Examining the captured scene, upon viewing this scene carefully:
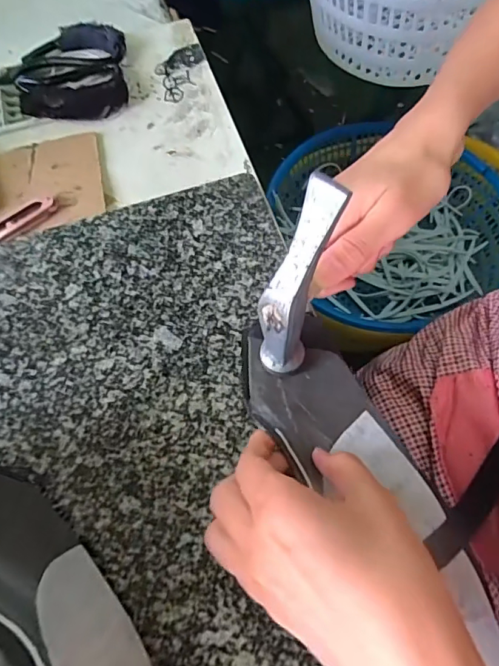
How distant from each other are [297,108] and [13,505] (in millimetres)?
1466

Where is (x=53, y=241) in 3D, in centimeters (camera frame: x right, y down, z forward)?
(-15.3, -7.5, 37.4)

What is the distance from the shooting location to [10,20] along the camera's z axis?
55.0 centimetres

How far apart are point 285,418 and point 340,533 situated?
0.316ft

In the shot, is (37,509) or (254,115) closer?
(37,509)

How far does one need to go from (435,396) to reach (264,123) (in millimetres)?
1238

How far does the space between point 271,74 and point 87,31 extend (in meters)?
1.107

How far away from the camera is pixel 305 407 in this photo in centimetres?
30.9

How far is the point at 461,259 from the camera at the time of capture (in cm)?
97.5

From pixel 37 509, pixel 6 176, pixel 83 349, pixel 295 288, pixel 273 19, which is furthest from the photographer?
pixel 273 19

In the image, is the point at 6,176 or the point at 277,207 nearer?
the point at 6,176

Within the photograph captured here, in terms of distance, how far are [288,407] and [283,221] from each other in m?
0.718

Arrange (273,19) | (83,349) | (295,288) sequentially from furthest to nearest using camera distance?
1. (273,19)
2. (83,349)
3. (295,288)

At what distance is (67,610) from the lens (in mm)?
249

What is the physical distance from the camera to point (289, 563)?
0.216 m

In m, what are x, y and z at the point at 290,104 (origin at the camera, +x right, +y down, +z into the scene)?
(0.136, -0.757, 1.437)

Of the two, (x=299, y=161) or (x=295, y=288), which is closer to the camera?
(x=295, y=288)

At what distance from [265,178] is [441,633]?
1366 mm

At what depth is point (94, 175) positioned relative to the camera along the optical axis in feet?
1.352

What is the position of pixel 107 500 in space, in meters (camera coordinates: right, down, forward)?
(-0.084, 0.097, 0.305)

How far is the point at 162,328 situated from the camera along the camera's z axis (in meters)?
0.341

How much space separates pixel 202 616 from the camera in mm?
281

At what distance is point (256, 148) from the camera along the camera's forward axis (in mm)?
1391
